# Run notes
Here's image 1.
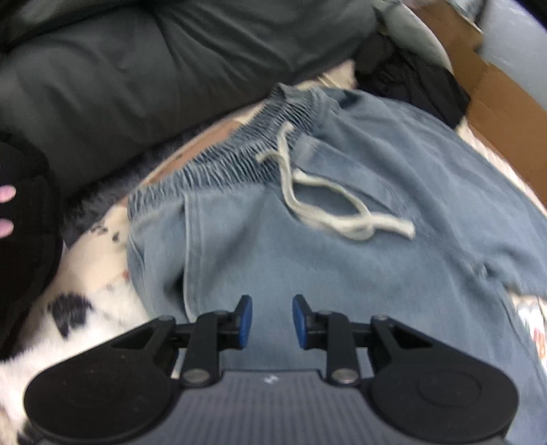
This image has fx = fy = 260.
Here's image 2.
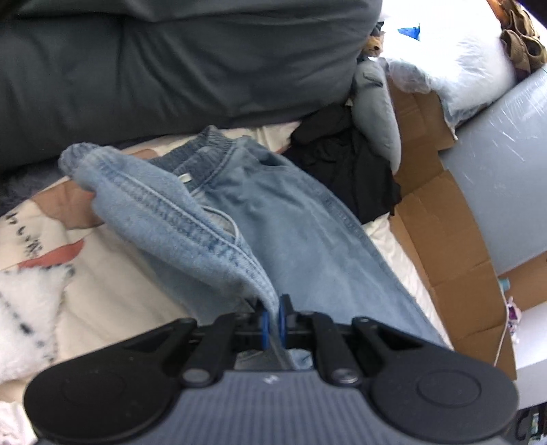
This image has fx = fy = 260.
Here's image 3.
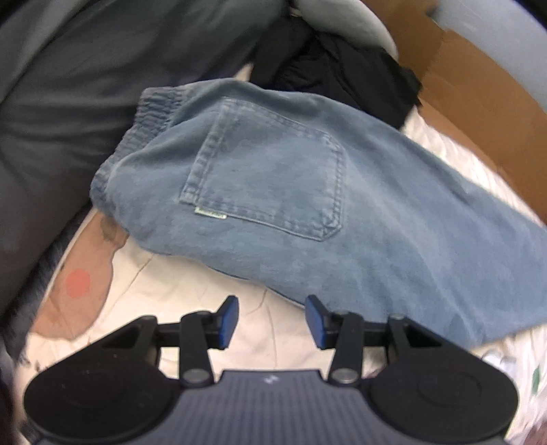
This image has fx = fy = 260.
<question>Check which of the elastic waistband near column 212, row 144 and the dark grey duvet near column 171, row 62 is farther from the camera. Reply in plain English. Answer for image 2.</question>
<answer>Between the elastic waistband near column 212, row 144 and the dark grey duvet near column 171, row 62, the greater distance from the camera belongs to the elastic waistband.</answer>
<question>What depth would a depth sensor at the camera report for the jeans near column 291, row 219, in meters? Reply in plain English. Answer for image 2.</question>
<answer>The range from the camera to the jeans near column 291, row 219 is 0.375m.</answer>
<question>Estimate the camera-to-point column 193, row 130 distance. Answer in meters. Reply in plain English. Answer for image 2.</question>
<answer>Point column 193, row 130 is at a depth of 0.372m.</answer>
